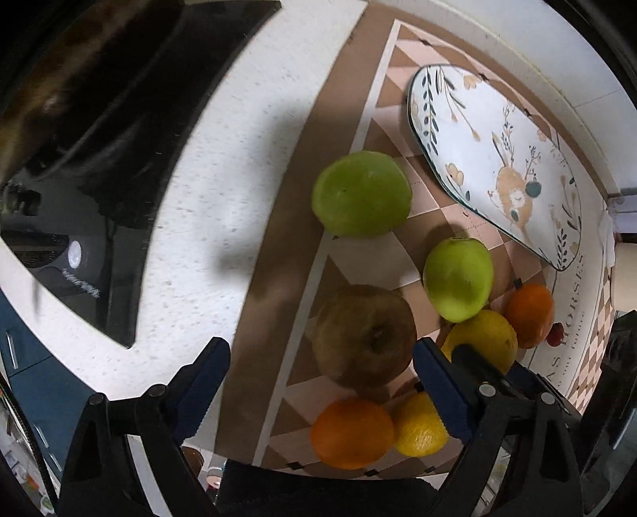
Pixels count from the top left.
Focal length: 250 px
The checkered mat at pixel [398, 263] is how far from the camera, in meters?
It's about 0.180 m away.
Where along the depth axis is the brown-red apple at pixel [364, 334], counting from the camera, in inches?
About 4.9 in.
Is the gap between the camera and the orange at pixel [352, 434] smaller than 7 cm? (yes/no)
No.
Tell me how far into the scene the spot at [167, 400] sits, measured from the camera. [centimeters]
6.0 cm, roughly.
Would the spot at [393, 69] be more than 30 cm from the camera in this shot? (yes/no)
No.
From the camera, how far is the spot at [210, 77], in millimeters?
Around 152 mm.
